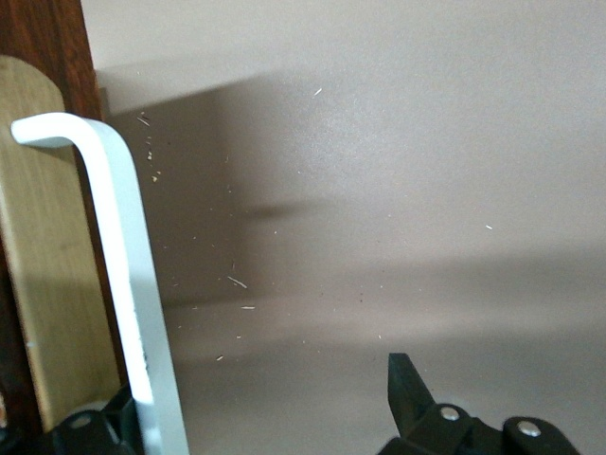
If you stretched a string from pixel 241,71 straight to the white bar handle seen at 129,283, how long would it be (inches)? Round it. 8
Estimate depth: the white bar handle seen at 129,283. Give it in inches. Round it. 4
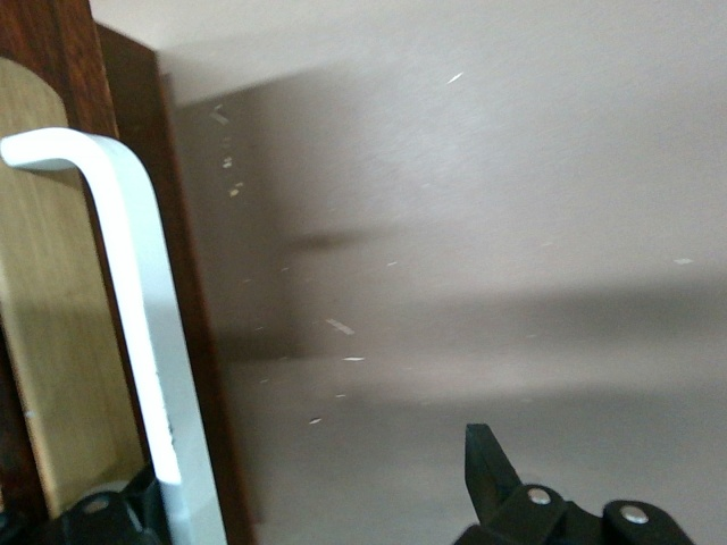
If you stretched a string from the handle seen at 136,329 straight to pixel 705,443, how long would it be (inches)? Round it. 10
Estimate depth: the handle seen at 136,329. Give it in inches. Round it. 4
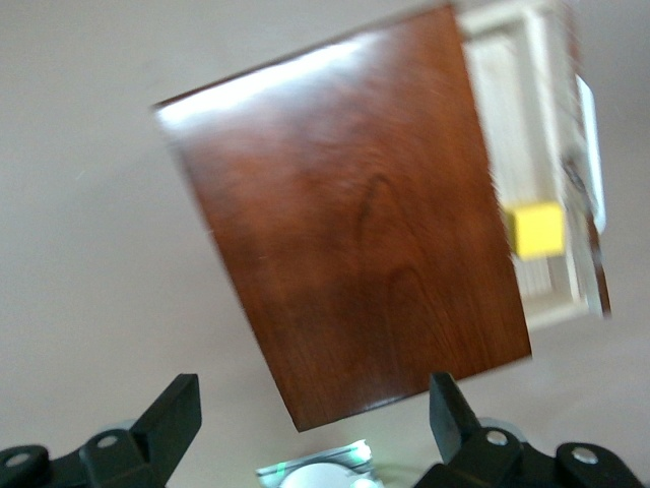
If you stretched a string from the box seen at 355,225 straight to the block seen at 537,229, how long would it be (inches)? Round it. 8
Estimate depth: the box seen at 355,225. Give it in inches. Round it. 14
